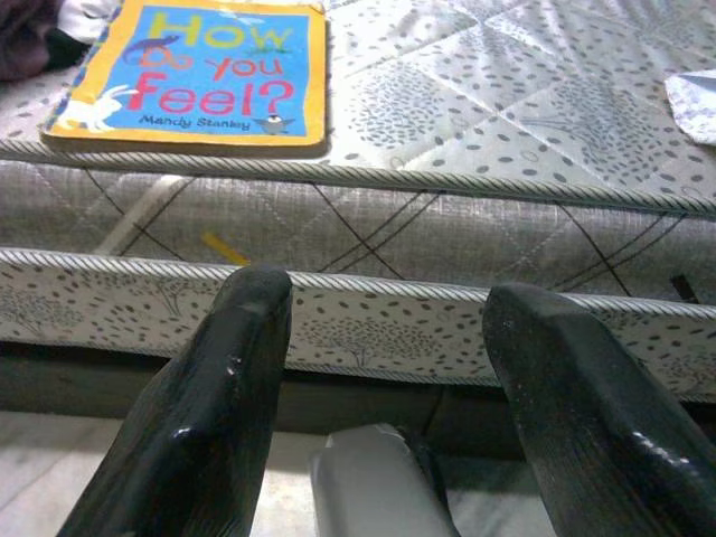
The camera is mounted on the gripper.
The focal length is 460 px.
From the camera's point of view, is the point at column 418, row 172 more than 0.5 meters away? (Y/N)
N

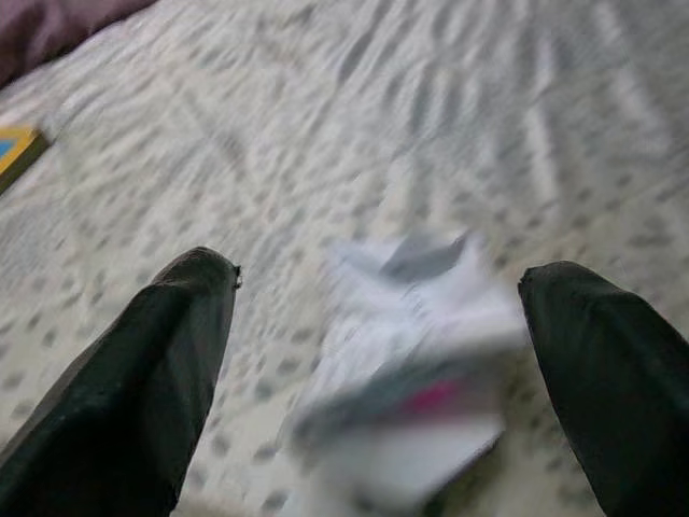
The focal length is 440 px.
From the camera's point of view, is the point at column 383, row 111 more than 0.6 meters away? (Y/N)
N

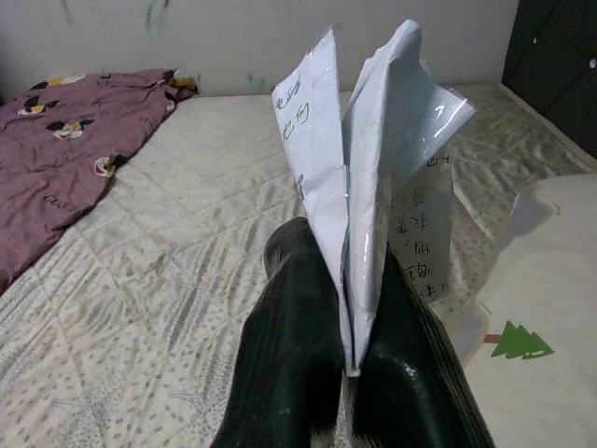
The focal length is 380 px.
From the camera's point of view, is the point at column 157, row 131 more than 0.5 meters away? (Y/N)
Y

